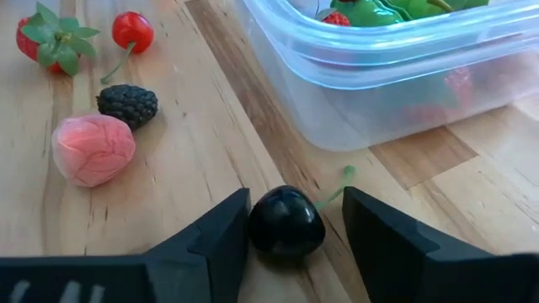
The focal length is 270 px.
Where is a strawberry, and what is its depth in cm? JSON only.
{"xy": [50, 38], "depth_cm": 16.0}
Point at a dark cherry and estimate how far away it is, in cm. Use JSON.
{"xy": [286, 220], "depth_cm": 8.9}
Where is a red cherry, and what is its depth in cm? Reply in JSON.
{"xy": [131, 31], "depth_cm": 17.5}
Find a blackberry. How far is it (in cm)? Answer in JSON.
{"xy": [127, 104], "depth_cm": 12.9}
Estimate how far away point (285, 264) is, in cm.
9.7
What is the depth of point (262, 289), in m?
0.093
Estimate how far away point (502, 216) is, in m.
0.106
